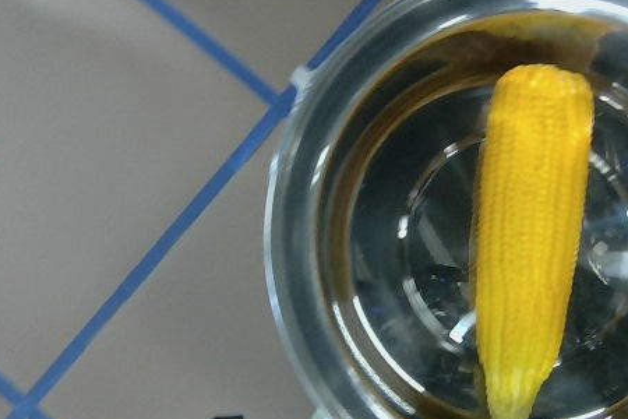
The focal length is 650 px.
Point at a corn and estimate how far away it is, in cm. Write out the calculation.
Pixel: (533, 162)
Endpoints: (472, 243), (575, 254)
Span in the image = √((575 - 472)² + (254 - 243)²) = 104 px
Actual span ≈ 4.7 cm
Depth = focal length × actual span / span in the image = 650 × 4.7 / 104 = 29.4 cm
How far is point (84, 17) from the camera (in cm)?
41.0
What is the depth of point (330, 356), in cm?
27.5
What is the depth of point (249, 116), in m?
0.40
